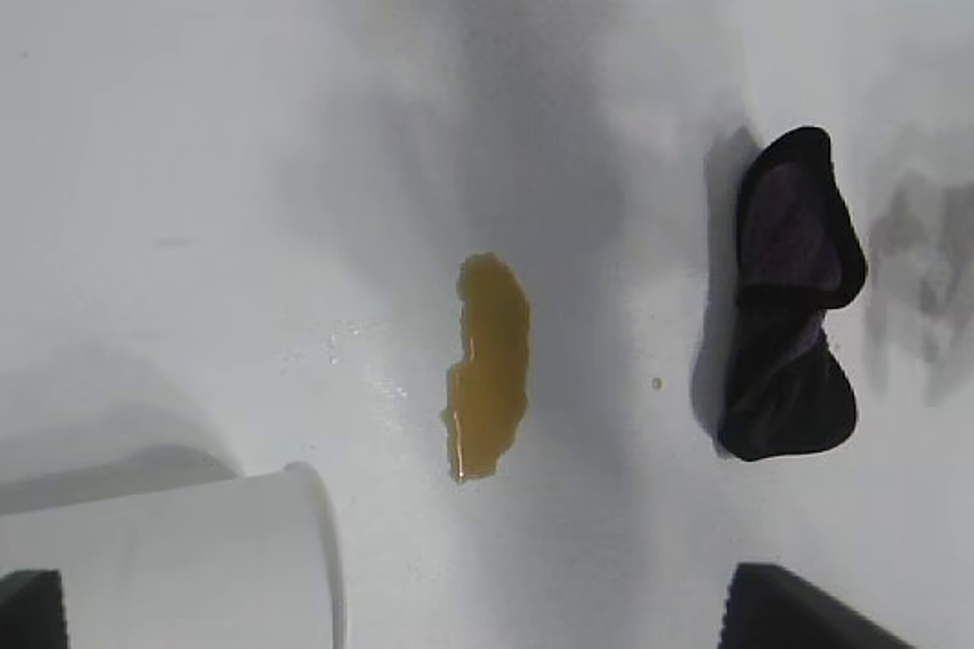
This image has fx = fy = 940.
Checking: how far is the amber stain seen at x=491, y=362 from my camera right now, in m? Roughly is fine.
Approx. 0.31m.
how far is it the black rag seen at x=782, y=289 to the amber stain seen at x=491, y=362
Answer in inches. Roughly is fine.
Approx. 4in.
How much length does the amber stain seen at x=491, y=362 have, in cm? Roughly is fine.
Approx. 7cm.
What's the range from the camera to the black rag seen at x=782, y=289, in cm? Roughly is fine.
Approx. 34cm.
